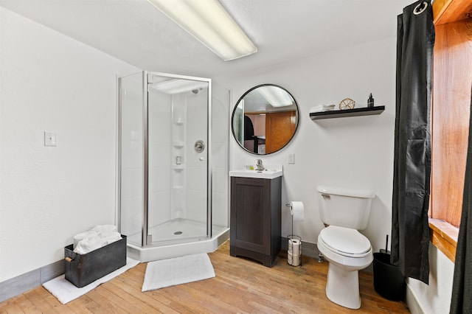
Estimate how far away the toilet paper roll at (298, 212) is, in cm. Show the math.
Edge pixels: (297, 201), (297, 220)
Physical span ≈ 20.0 cm
Apparent span = 220 - 201 = 19 px
Focal length ≈ 200 px
Depth = focal length × physical span / apparent span = 200 × 20.0 / 19 = 210.5 cm
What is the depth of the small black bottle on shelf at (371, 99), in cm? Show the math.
Edge pixels: (371, 92), (370, 107)
Physical span ≈ 13.8 cm
Apparent span = √((371 - 370)² + (107 - 92)²) = 15 px
Depth = focal length × physical span / apparent span = 200 × 13.8 / 15 = 184.0 cm
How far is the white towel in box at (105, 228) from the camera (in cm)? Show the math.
Edge pixels: (89, 229), (117, 228)
Physical span ≈ 29.4 cm
Apparent span = √((117 - 89)² + (229 - 228)²) = 28 px
Depth = focal length × physical span / apparent span = 200 × 29.4 / 28 = 210.0 cm
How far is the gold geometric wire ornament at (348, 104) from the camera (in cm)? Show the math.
Edge pixels: (339, 103), (355, 103)
Physical span ≈ 17.1 cm
Apparent span = 355 - 339 = 16 px
Depth = focal length × physical span / apparent span = 200 × 17.1 / 16 = 213.8 cm
